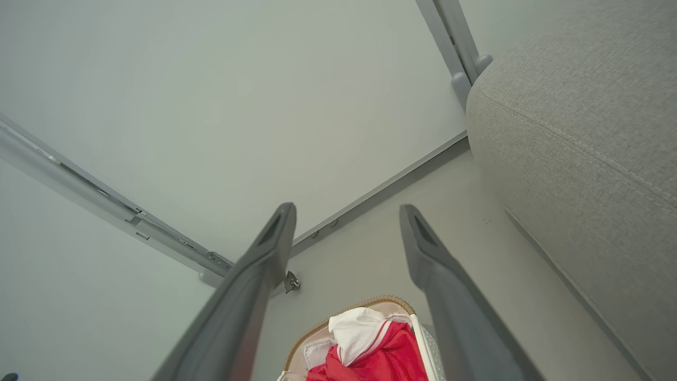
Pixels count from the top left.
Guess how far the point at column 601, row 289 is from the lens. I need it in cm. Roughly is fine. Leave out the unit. 25
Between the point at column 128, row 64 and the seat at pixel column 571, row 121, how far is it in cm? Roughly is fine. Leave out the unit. 82
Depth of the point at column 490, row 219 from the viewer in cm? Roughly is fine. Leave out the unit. 59
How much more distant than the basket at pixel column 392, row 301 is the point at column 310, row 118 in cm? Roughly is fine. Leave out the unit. 24
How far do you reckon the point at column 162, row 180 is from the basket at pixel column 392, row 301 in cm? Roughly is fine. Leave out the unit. 73
